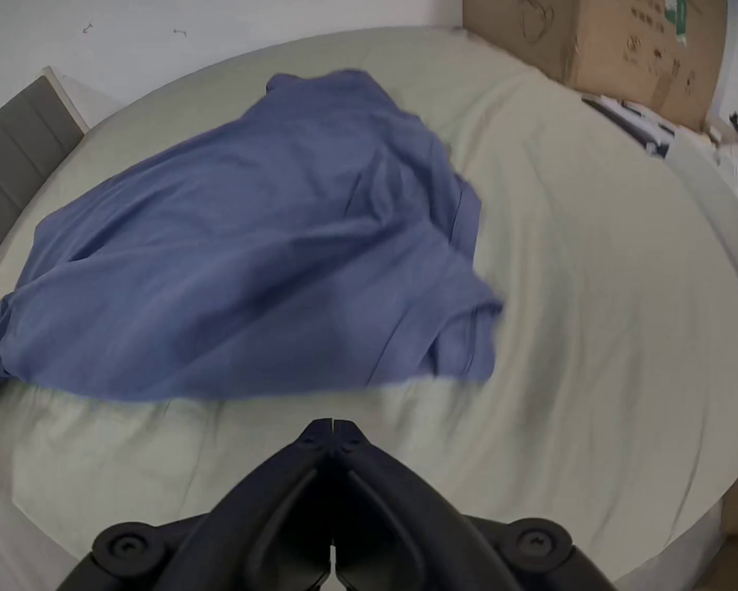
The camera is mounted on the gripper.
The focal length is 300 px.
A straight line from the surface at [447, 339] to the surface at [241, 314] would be 5.0 in long.
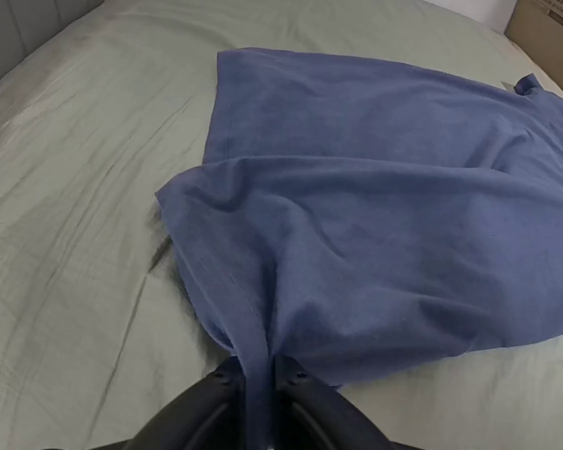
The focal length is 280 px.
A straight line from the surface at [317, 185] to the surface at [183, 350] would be 5.0 in long.
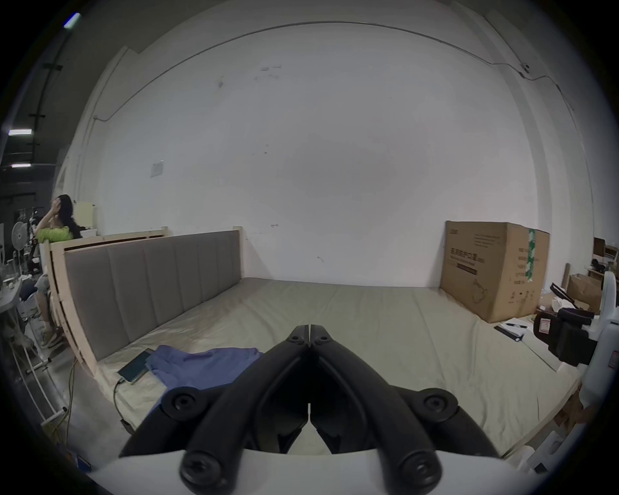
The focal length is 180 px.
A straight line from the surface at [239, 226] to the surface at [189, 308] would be 29.6 in long.
